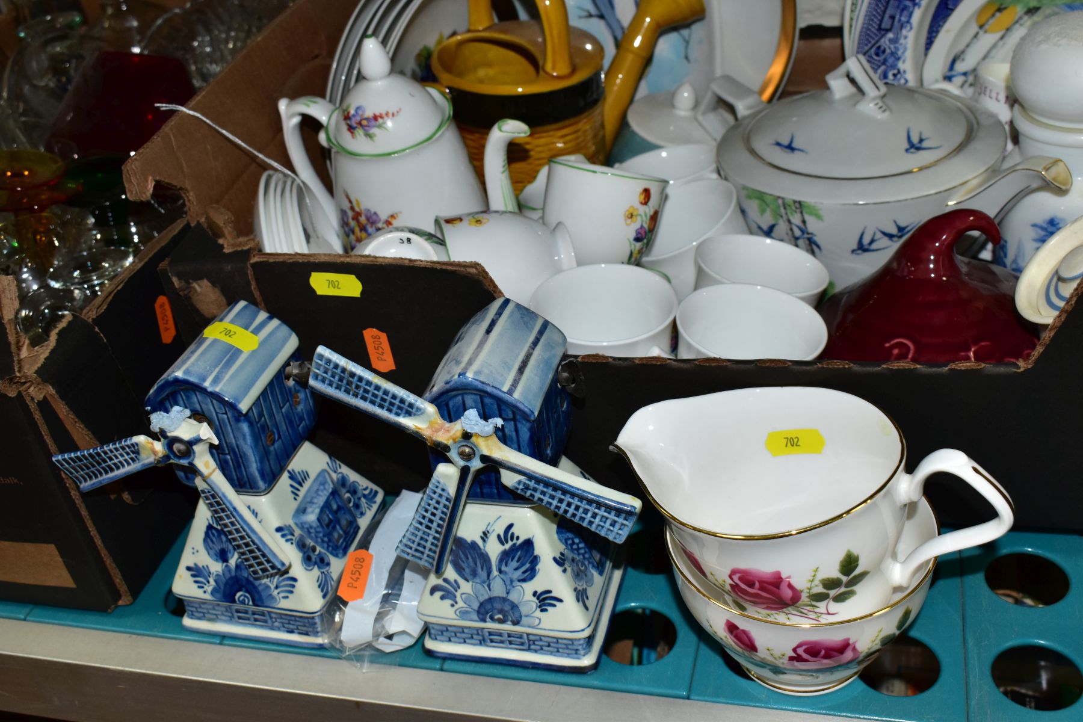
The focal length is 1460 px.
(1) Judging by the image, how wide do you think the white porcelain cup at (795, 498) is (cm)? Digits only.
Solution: 8.8
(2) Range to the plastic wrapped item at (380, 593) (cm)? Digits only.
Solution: 60.6
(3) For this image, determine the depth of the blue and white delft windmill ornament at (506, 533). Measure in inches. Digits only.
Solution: 22.1
